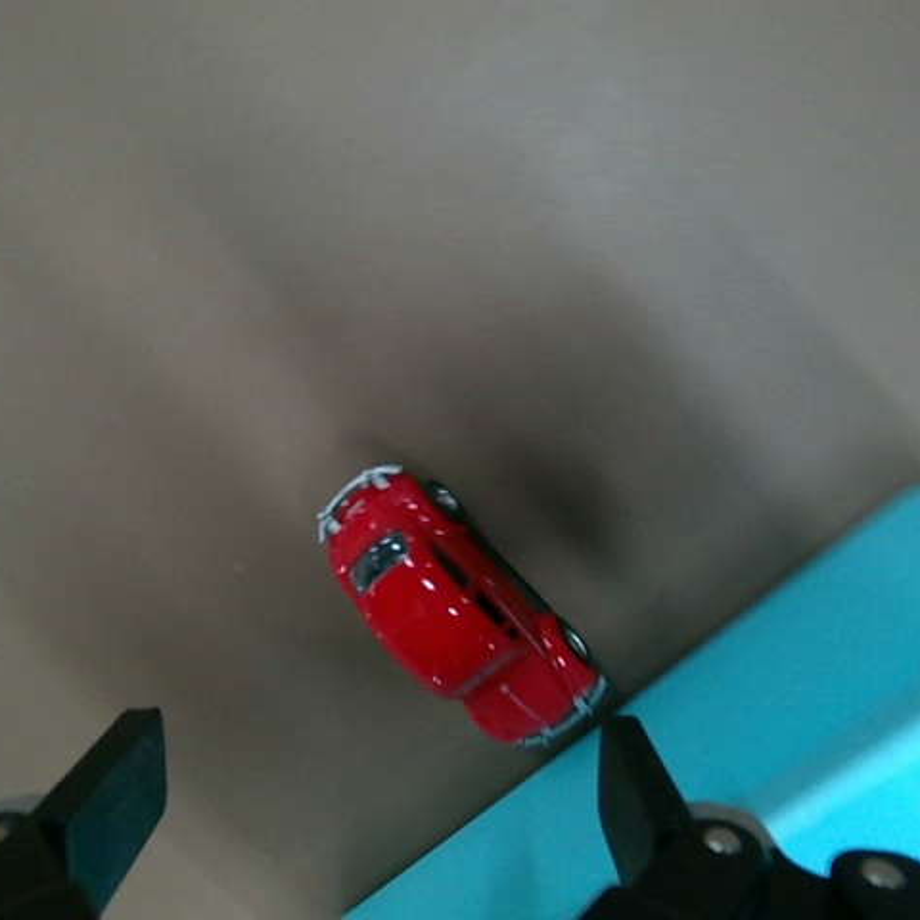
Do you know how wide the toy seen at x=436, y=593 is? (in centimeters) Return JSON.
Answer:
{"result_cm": 5.0}
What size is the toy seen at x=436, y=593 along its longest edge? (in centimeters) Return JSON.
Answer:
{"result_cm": 10.6}
